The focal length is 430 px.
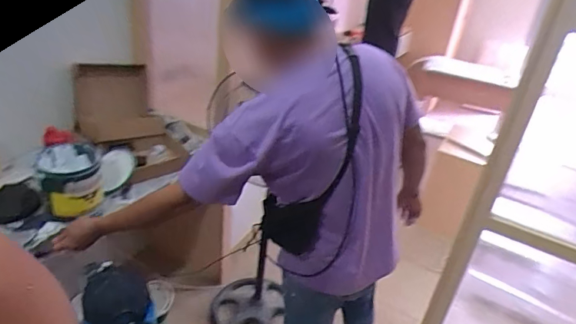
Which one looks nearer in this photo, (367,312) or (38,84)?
(38,84)

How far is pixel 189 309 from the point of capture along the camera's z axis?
210.1 cm

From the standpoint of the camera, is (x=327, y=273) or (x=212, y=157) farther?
(x=327, y=273)

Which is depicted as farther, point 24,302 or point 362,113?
point 362,113

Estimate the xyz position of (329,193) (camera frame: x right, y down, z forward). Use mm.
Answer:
(103, 77, 1070)

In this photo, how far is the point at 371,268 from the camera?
1.194m

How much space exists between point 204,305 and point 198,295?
78 mm

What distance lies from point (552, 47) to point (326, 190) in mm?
676

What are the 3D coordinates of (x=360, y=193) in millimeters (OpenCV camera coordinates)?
(182, 78, 1089)

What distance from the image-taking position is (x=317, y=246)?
117.1cm

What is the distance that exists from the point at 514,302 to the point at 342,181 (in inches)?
60.61

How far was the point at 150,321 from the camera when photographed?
3.930 ft

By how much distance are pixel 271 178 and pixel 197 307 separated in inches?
50.90

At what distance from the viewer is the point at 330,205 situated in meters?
1.111

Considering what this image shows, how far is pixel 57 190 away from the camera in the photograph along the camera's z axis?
1.223 m

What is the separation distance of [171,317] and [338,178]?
1413 millimetres

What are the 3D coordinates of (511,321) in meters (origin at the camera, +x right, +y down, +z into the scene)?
(1.049, 0.748, 2.032)

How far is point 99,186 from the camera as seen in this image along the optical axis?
4.202 feet

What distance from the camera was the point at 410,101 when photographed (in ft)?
3.710

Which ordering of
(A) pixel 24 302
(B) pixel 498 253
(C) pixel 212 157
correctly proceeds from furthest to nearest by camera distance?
(B) pixel 498 253 → (C) pixel 212 157 → (A) pixel 24 302

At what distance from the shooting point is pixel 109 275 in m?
1.146

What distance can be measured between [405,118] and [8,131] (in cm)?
119.4

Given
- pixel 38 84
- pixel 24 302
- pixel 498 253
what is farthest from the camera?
pixel 498 253
